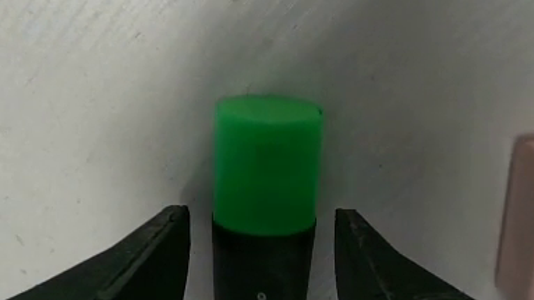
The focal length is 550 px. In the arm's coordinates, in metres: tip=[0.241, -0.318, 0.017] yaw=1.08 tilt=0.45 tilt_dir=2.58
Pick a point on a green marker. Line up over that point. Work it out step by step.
Green marker: pixel (265, 251)
Spot straight below the gripper: (260, 220)
Error right in the image ≈ 0.001 m
Error up in the image ≈ -0.003 m
Image right, in the arm's axes = (cos(yaw), sin(yaw)) = (cos(1.08), sin(1.08)) = (0.471, 0.882)
Image up, in the arm's axes = (-sin(yaw), cos(yaw)) = (-0.882, 0.471)
Move = error right × image right + error up × image up = 0.001 × (0.471, 0.882) + (-0.003) × (-0.882, 0.471) = (0.003, -0.001) m
Goal = tip + move = (0.241, -0.318) + (0.003, -0.001) = (0.244, -0.319) m
Distance to move = √(0.003² + (-0.001)²) = 0.003 m
Lined up already (within 0.02 m)? 0.003 < 0.02, so yes
